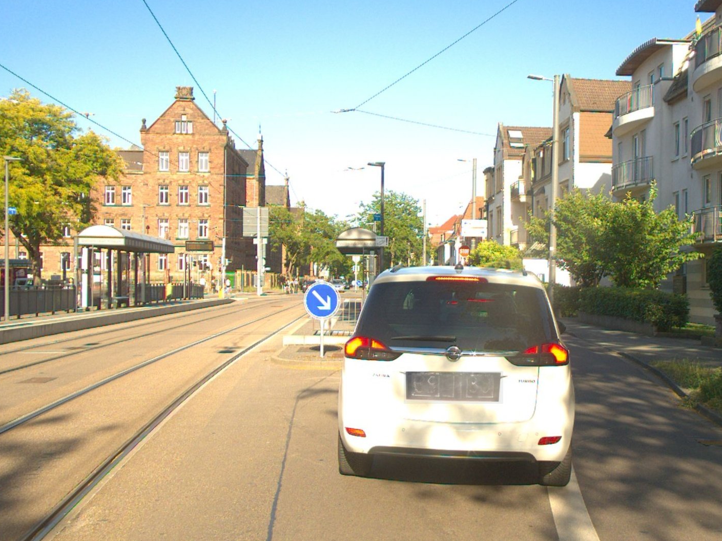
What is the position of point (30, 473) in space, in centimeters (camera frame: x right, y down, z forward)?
(-262, 154, 676)

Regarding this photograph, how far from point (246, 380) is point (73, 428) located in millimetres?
4290

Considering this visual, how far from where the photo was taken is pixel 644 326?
23653 millimetres

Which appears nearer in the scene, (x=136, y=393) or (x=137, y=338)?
(x=136, y=393)

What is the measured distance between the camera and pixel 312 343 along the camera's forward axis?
58.3 feet

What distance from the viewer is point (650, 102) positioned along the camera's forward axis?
37.6 m

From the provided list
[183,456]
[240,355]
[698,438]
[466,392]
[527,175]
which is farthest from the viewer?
[527,175]

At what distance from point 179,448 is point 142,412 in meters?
2.28

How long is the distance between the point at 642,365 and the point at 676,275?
58.2ft

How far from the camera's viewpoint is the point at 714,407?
32.9 feet

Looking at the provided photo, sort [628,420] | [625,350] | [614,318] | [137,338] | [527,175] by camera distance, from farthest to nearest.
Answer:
1. [527,175]
2. [614,318]
3. [137,338]
4. [625,350]
5. [628,420]

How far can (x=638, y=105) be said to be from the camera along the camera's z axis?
39345mm

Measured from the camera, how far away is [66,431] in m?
8.70

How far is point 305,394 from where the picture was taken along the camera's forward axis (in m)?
11.2

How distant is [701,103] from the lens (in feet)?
97.3

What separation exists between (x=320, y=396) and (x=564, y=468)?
18.0ft

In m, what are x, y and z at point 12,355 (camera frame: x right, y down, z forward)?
(-6.96, 1.64, 17.13)

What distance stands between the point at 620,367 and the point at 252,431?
9.12 meters

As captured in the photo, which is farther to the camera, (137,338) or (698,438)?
(137,338)

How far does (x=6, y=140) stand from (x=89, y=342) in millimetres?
38737

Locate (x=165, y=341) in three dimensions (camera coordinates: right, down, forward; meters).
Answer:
(-4.87, 1.69, 21.02)

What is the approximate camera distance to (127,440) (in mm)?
8176

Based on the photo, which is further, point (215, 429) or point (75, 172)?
point (75, 172)
